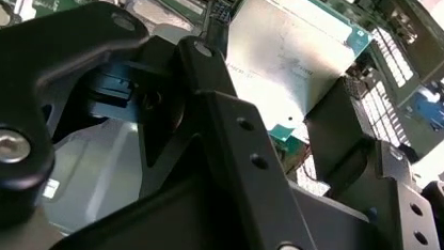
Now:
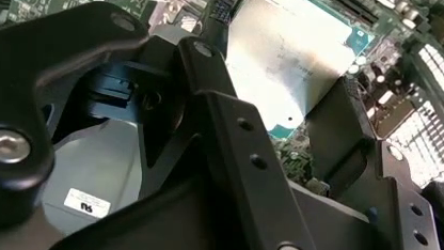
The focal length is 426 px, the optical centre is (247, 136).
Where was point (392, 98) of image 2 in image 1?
hidden
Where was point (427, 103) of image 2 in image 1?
[379, 83]
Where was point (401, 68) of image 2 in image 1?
hidden
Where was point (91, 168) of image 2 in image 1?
hidden
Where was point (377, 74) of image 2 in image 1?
hidden
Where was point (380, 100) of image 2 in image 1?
hidden
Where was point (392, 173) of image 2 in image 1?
on the gripper
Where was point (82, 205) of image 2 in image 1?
hidden
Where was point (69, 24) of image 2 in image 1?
on the gripper
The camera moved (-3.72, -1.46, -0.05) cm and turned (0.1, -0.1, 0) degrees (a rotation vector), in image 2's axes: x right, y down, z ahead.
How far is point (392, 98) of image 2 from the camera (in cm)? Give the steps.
In image 1: hidden, so can't triangulate
Depth ≈ 35.4 cm
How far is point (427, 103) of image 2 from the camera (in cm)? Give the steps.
In image 1: (379, 83)
Lens distortion: small
With the camera's turn undone = (379, 83) rotated by (-0.1, 0.1, 0) degrees = (380, 84)
Parallax in x = 380 - 427 = -47 px
Pixels from centre = 380 - 247 = 133 px
Depth = (focal length · move right - pixels from centre · move ahead) / parallax = (426 · (-3.72) - 133 · (-0.05)) / (-47) = (-1584.72 - (-6.65)) / (-47) = -1578.07 / (-47) = 33.6 cm
